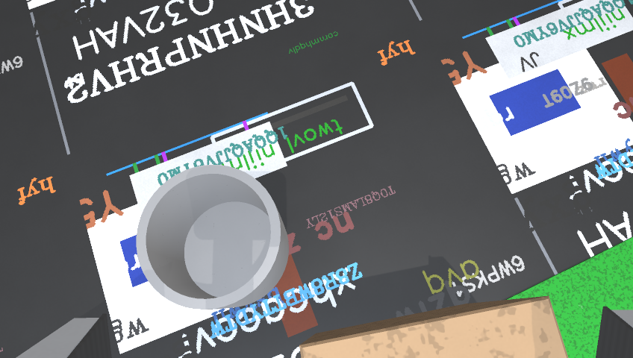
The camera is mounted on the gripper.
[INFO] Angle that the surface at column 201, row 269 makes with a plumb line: 90 degrees
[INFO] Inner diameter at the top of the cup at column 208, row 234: 51 millimeters
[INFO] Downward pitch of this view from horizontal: 74 degrees
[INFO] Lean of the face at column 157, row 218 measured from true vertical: 1 degree
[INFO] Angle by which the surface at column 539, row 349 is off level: 0 degrees
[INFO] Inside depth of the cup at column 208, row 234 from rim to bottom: 46 millimeters
